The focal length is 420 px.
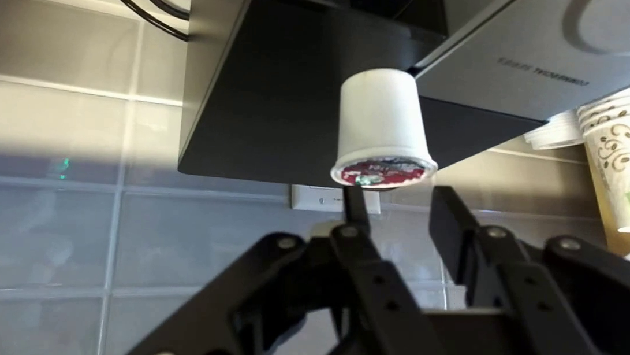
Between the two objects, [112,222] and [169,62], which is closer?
[112,222]

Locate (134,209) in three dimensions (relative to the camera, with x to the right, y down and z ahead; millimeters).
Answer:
(-186, 33, 439)

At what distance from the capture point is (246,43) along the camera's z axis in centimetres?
17.2

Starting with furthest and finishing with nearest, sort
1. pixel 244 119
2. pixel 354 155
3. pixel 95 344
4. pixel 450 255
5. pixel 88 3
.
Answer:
1. pixel 88 3
2. pixel 95 344
3. pixel 244 119
4. pixel 354 155
5. pixel 450 255

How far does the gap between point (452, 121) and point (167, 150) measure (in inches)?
12.80

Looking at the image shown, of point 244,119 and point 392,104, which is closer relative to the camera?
point 392,104

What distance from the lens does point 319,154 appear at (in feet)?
1.001

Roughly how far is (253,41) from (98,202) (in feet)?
1.085

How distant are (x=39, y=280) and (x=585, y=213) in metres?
0.781

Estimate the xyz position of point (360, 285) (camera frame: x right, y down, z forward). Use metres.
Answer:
(0.010, 0.024, 0.094)

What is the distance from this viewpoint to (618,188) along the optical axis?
0.449m

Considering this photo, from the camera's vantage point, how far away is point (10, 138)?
41.1cm

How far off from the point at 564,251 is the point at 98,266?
412 mm

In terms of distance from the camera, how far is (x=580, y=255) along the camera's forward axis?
11.3cm

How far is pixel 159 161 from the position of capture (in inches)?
18.11

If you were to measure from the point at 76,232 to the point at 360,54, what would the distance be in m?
0.358

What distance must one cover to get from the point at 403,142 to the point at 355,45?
0.147ft

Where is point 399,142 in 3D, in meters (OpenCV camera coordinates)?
(0.035, -0.015, 0.175)

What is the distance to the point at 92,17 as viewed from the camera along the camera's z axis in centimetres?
46.7

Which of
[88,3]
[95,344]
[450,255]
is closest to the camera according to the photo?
[450,255]

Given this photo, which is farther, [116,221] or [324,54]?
[116,221]

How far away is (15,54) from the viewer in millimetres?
429

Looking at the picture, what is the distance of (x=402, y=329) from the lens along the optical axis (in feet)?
0.260
